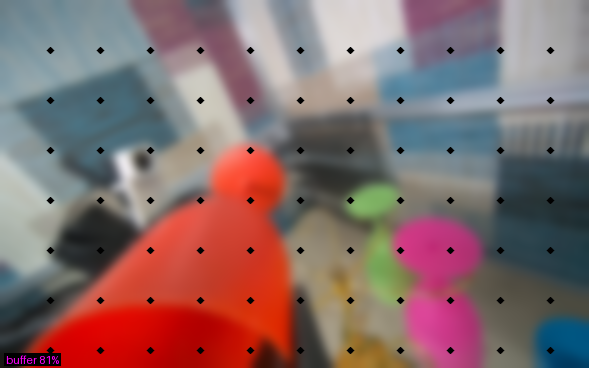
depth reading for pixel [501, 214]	463 mm.
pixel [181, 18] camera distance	618 mm.
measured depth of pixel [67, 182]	521 mm.
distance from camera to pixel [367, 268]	343 mm.
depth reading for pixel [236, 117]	758 mm.
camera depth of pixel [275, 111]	835 mm.
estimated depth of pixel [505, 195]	439 mm.
